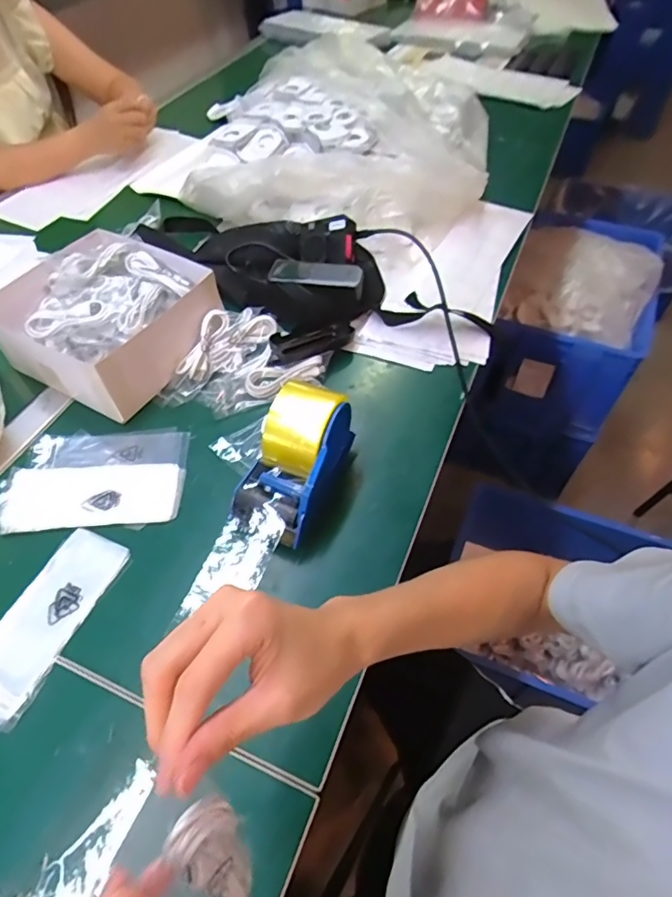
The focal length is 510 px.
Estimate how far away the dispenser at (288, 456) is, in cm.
50.3
